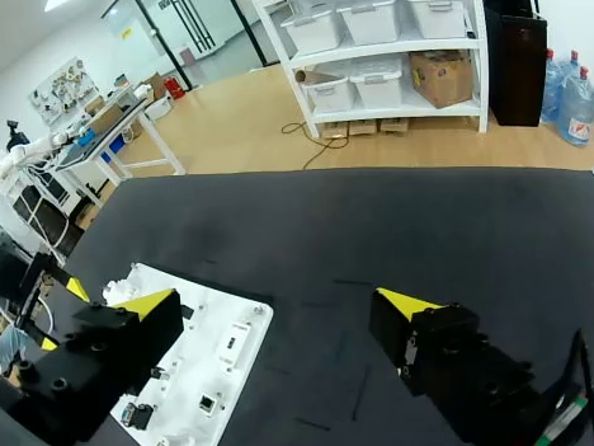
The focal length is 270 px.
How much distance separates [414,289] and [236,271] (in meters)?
0.224

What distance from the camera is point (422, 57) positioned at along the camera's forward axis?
1.101 meters

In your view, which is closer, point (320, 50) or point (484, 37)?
point (484, 37)

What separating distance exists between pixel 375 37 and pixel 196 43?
289.3cm

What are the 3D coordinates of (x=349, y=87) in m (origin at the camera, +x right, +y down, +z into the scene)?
(0.310, -0.774, 1.384)

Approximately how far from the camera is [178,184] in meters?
0.553

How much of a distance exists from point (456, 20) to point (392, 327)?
1.378 metres

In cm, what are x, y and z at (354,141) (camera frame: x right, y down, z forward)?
(35.0, -48.4, 153.9)

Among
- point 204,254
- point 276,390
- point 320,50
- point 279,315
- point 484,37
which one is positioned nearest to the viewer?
point 276,390

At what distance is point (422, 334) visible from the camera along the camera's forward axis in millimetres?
70

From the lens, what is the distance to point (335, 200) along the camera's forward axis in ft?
1.203

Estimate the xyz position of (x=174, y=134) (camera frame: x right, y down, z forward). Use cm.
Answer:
(-137.3, -98.0, 267.4)

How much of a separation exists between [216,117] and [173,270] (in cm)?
248.2

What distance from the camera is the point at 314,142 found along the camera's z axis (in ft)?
5.465

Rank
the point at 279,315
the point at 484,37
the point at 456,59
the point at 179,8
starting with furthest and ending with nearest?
the point at 179,8
the point at 456,59
the point at 484,37
the point at 279,315

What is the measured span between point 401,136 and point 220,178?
4.144 feet

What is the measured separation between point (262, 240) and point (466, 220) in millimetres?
267

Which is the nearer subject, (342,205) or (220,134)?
(342,205)

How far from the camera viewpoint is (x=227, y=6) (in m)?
2.350

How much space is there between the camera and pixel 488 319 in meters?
0.201

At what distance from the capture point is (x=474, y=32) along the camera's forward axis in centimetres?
83.9

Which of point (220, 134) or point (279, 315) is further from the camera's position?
point (220, 134)

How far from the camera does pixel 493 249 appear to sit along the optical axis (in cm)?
23.8
